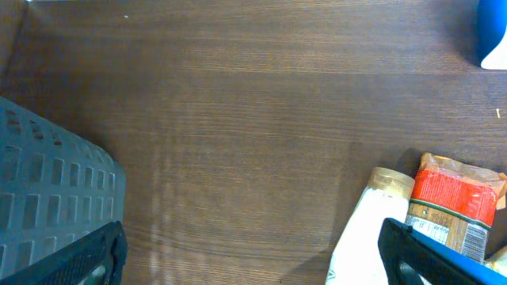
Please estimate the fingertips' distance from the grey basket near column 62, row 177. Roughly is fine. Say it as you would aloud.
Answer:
two hundred thirty-six millimetres
